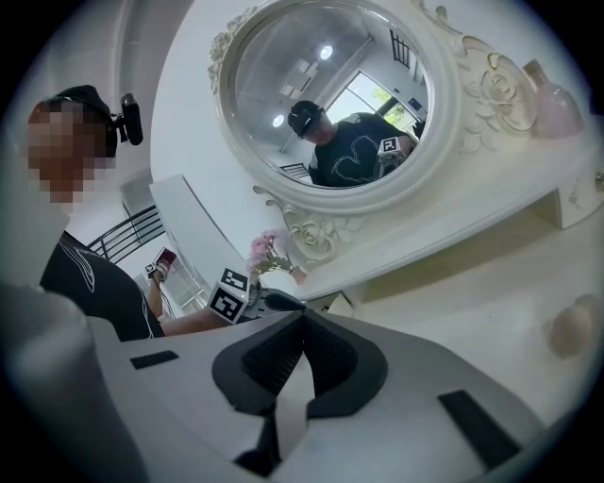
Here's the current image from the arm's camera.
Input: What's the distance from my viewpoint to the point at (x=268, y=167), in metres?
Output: Somewhere near 0.377 m.
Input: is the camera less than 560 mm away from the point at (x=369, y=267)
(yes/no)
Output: yes
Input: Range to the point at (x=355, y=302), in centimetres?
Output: It's about 29.2 cm away.
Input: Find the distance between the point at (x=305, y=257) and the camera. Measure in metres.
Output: 0.460 m or so.
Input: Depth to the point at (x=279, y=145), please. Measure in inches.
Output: Depth: 14.4 in.
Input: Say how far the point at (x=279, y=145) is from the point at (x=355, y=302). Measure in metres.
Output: About 0.455 m apart.
